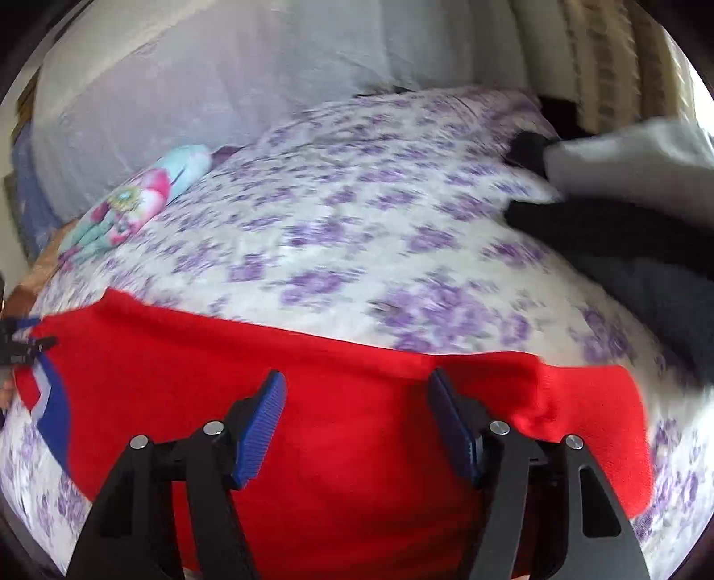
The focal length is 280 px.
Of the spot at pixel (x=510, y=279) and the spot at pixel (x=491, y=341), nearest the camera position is the spot at pixel (x=491, y=341).
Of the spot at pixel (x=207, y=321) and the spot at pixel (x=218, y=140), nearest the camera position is the spot at pixel (x=207, y=321).
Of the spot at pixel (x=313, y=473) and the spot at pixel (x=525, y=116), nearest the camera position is the spot at pixel (x=313, y=473).
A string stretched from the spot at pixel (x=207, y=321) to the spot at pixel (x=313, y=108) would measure 70.4 centimeters.
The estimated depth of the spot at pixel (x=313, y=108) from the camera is 60.6 centimeters.
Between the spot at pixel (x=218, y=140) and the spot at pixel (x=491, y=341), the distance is 92.8 centimeters.
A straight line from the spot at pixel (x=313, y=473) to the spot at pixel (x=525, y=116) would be 78.6 centimeters long.
